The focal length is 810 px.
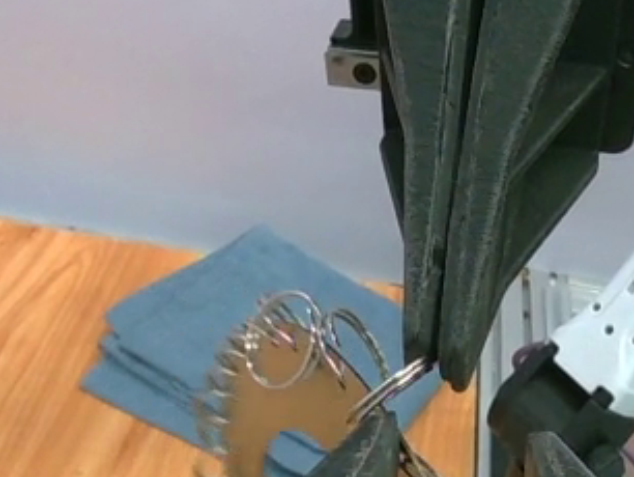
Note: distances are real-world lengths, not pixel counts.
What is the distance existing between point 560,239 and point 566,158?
646mm

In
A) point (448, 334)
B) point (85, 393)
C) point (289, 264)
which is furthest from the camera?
point (289, 264)

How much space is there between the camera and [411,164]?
14.4cm

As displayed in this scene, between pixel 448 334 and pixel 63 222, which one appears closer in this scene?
pixel 448 334

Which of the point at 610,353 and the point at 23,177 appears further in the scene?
the point at 23,177

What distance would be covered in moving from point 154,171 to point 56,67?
12.1cm

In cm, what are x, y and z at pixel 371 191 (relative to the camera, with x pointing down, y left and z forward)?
(-4.4, -5.5, 80.0)

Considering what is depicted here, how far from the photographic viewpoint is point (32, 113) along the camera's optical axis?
0.817 m

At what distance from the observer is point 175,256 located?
0.796 metres

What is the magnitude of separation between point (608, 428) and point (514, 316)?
0.303 m

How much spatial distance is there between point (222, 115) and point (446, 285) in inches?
26.12

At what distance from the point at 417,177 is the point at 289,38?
61.1 cm

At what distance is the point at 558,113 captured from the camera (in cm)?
16.2

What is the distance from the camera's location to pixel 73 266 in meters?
0.769

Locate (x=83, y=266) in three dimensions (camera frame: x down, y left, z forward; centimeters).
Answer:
(2.8, 20.5, 77.0)

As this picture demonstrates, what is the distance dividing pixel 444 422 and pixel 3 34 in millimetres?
508

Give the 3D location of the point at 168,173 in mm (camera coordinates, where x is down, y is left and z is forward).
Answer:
(-60, 139, 827)

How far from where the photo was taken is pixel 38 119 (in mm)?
821

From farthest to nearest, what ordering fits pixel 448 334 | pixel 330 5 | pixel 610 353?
pixel 330 5 > pixel 610 353 > pixel 448 334

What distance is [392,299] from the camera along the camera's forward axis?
0.775 meters

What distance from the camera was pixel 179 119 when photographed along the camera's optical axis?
31.23 inches

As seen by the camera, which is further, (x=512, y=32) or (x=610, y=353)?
(x=610, y=353)

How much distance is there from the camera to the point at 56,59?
783 millimetres
